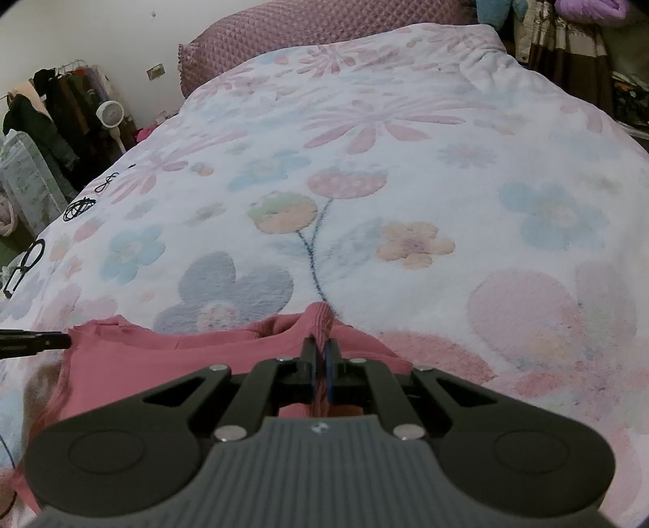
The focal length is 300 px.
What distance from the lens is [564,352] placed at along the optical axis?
0.173m

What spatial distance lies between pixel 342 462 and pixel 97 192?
3.638 feet

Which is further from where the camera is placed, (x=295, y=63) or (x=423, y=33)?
(x=295, y=63)

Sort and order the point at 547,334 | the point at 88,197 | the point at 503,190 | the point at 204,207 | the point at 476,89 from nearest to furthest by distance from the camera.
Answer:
the point at 547,334, the point at 503,190, the point at 204,207, the point at 476,89, the point at 88,197

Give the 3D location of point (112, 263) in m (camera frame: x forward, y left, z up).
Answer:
(0.422, 0.351, 0.018)

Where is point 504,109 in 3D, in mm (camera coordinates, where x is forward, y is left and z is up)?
(494, -389, 350)

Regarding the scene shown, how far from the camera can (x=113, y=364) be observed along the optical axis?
0.664ft

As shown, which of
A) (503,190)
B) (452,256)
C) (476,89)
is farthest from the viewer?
(476,89)

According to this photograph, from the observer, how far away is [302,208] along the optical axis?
0.381 metres

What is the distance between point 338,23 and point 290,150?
49.77 inches

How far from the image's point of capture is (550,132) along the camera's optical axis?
395 millimetres

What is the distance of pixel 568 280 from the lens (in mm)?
210

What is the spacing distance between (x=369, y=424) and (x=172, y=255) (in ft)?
1.288

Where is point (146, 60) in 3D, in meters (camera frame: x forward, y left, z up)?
(1.762, 1.482, 1.798)

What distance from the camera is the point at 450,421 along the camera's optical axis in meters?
0.063

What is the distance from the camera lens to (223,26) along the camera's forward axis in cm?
138.9

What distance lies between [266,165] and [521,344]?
1.564 feet

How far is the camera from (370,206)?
35.2 cm

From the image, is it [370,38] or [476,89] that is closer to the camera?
[476,89]

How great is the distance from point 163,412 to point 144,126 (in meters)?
3.013

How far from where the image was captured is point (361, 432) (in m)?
0.061

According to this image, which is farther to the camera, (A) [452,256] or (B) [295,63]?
(B) [295,63]

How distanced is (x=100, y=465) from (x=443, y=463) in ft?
0.235
